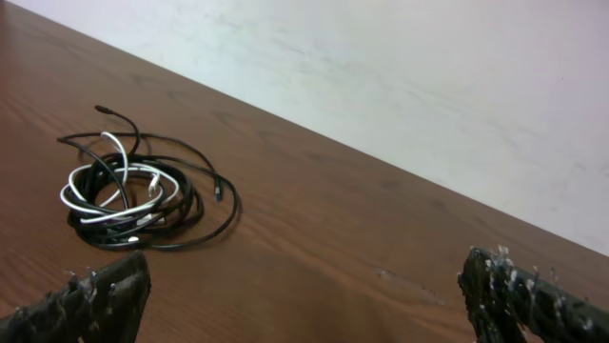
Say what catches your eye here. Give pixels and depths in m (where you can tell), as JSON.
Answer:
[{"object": "small scuff", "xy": [409, 283], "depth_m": 0.351}, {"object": "cables", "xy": [133, 201]}]

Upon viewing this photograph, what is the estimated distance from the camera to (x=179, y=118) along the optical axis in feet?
1.715

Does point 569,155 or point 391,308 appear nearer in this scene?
point 391,308

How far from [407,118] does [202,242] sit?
0.425 meters

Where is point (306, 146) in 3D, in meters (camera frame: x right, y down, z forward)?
(0.010, -0.044, 0.572)

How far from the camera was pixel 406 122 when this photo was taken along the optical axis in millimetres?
572

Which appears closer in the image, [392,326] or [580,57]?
[392,326]

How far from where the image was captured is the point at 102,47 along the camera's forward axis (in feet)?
2.309

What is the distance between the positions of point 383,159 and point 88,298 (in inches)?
23.23

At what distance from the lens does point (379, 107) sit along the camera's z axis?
1.896ft

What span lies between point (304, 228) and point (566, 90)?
0.463m

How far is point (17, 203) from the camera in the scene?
0.293 meters

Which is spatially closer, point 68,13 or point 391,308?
point 391,308

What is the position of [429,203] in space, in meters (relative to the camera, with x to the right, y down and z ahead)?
(0.217, 0.057, 0.523)

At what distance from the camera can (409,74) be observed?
53.9 cm

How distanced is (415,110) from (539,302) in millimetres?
532

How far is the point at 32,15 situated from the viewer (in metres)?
0.747

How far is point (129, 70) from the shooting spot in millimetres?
634
